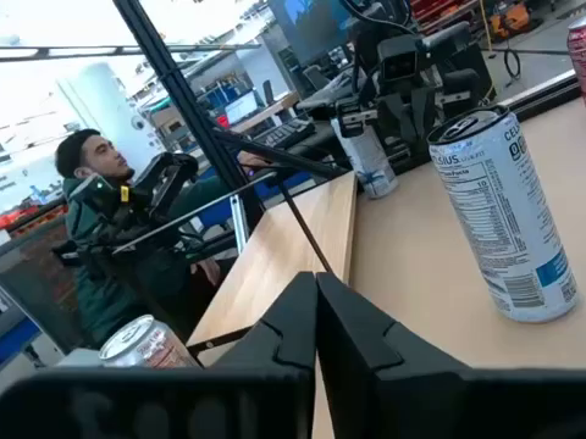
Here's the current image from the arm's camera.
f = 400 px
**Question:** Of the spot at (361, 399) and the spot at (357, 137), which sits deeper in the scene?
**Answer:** spot at (357, 137)

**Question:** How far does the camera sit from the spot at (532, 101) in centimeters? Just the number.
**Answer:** 63.2

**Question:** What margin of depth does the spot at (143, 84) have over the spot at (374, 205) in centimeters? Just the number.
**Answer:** 386.0

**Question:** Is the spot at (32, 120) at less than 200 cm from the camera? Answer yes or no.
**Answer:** No.

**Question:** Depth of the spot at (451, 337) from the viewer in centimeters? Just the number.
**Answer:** 30.9

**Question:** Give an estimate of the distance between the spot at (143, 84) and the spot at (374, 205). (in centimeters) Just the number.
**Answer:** 453.9

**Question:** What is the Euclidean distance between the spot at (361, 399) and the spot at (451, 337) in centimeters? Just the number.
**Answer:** 27.5

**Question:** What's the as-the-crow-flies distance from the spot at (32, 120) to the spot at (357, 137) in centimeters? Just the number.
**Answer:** 437.8

